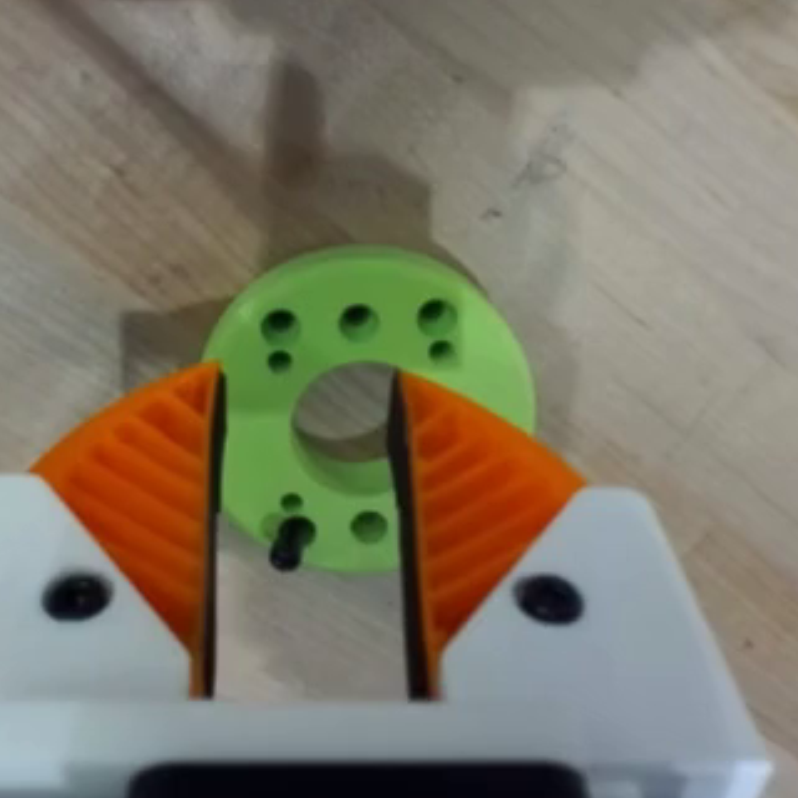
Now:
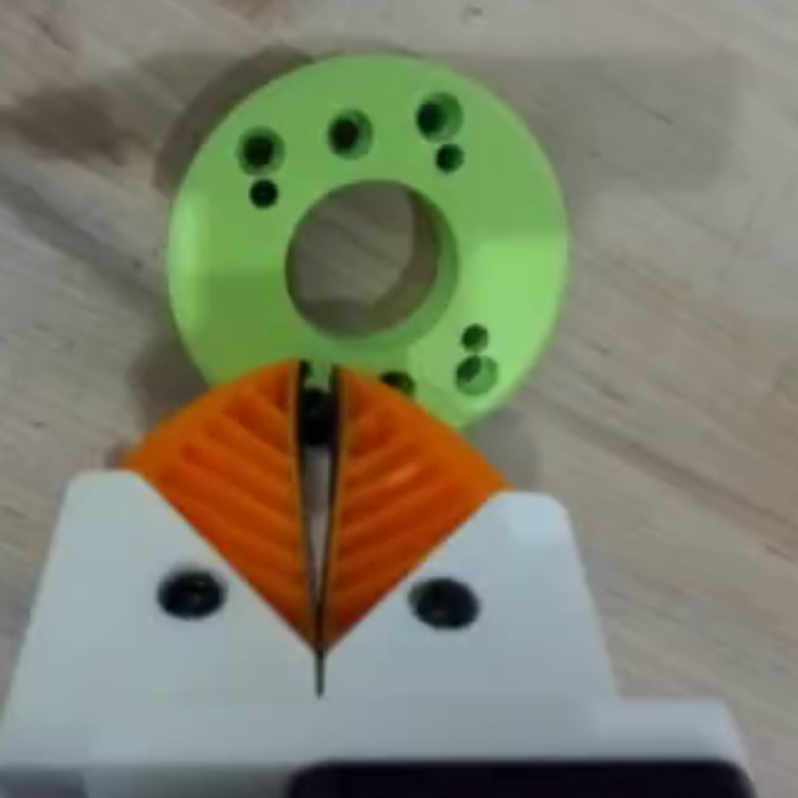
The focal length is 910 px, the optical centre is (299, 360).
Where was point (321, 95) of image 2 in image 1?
[340, 285]
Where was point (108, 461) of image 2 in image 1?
hidden
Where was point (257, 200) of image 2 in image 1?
[273, 366]
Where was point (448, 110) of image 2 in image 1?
[447, 311]
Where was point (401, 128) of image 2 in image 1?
[403, 323]
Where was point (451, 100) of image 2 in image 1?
[449, 306]
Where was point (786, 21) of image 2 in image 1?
[767, 258]
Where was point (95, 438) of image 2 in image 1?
hidden
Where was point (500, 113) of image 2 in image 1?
[491, 319]
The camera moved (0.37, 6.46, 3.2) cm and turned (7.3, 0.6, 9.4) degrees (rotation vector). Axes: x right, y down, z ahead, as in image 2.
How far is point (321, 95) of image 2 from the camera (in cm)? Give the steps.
Same point in image 1: (340, 285)
Lens distortion: small
With the camera's turn undone = (340, 285) rotated by (-7.3, -0.6, -9.4) degrees = (327, 396)
Parallax in y = 396 - 95 = 301 px
Pixels from centre = 396 - 360 = 36 px
Depth = (focal length * move down - pixels from centre * move ahead) / parallax = (910 * 6.46 - 36 * 3.2) / 301 = (5878.6 - 115.2) / 301 = 5763.4 / 301 = 19.1 cm
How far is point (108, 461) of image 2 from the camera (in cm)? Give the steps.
Same point in image 1: hidden, so can't triangulate
Depth ≈ 22.4 cm
